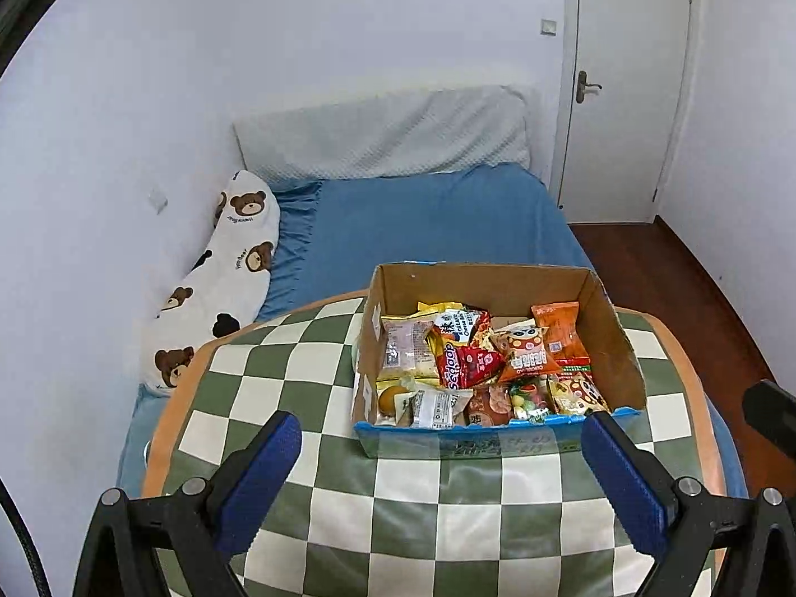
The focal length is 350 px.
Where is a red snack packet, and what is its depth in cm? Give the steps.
Position in the image: (463, 366)
Edges: (437, 363), (496, 373)
Span in pixels = sqrt((496 - 437)**2 + (373 - 363)**2) = 60 px
Actual span ~ 8.2 cm
Distance from the camera = focal length * actual span / span in pixels = 350 * 8.2 / 60 = 47.8 cm
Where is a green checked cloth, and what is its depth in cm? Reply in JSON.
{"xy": [370, 558], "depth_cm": 33.3}
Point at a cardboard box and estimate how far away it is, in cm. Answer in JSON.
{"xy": [507, 290], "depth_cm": 53.2}
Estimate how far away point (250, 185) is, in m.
1.347
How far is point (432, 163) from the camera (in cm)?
166.6
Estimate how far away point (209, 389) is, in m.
0.455
